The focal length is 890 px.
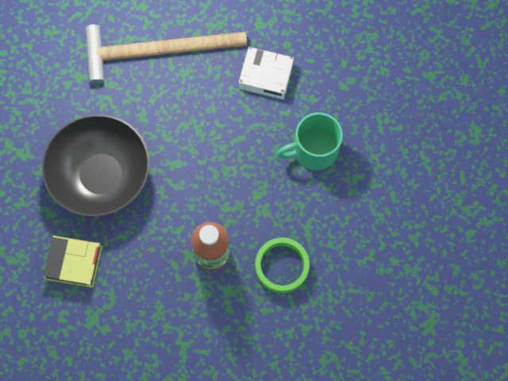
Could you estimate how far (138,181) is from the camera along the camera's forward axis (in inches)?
62.01

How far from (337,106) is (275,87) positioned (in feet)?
0.40

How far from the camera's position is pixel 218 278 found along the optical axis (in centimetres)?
155.2

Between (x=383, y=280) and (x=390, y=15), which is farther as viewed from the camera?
(x=390, y=15)

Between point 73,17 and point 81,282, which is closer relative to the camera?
point 81,282

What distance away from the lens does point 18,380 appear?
1.50 m

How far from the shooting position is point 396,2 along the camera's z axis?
1708mm

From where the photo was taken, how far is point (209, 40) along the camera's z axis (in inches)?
65.16

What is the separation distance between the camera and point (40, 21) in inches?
66.61

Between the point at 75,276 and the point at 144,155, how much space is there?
24.3 centimetres

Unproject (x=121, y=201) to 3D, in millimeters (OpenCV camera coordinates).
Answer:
(-234, 19, 1570)

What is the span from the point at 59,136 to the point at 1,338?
0.36m

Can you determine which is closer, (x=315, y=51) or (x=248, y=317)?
(x=248, y=317)

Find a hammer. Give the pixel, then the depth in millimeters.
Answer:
(149, 48), 1650 millimeters

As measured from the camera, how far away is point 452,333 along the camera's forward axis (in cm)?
152.8

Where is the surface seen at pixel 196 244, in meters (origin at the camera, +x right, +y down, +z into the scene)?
(-0.094, 0.089, 1.459)

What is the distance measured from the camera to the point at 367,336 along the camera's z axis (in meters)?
1.52

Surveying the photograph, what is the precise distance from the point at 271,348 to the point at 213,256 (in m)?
0.20
